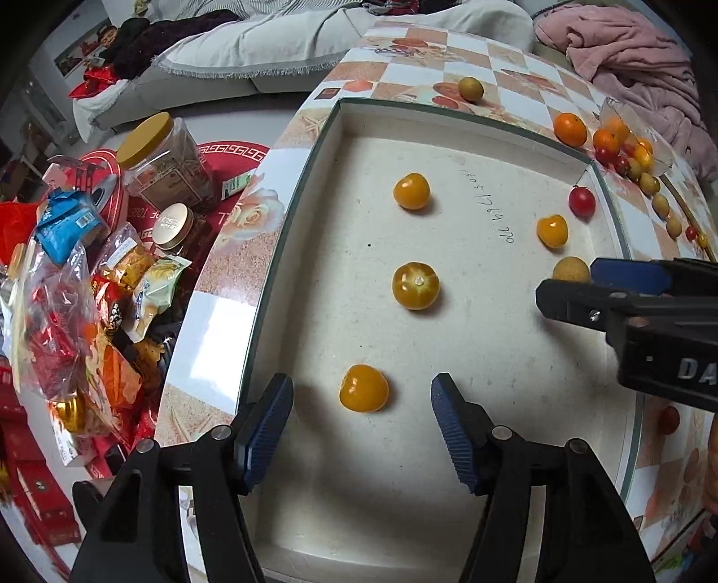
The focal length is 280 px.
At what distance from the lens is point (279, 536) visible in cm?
10.7

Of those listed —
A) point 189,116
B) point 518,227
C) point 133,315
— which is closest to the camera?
point 518,227

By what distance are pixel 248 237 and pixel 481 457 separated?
0.562 ft

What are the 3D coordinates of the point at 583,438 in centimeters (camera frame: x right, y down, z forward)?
(13.6, 8.1, 11.4)

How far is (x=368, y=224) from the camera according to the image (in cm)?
15.9

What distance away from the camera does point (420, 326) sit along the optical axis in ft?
0.46

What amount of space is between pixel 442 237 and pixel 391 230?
3.0 cm

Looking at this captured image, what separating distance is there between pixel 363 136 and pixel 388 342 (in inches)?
6.17

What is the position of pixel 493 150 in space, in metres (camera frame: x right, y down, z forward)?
(0.101, -0.120, 0.171)

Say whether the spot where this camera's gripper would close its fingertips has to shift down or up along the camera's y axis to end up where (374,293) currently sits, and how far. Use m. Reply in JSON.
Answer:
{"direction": "up", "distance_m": 0.042}

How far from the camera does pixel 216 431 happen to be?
2.86 inches

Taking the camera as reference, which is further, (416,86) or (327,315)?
(416,86)

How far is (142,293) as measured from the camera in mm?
269

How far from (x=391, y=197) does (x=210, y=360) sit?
0.15 m

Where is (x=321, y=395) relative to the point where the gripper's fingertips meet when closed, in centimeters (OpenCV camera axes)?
(-2.0, 0.9, 0.0)

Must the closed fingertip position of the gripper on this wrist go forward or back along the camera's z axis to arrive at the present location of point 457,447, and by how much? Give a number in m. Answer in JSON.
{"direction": "back", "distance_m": 0.050}

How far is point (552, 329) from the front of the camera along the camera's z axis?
0.442 ft

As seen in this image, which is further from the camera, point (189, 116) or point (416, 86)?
point (189, 116)

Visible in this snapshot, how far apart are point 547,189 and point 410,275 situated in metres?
0.15

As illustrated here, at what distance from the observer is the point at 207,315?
0.15 metres

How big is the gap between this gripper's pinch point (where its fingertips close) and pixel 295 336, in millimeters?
40

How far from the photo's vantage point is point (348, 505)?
113mm

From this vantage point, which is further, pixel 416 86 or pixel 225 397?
pixel 416 86

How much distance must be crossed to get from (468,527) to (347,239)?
0.18 meters

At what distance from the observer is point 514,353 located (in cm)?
13.2

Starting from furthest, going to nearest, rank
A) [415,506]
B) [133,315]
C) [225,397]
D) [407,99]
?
[133,315]
[407,99]
[225,397]
[415,506]

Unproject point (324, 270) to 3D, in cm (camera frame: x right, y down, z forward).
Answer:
(-2.1, -2.0, 15.1)
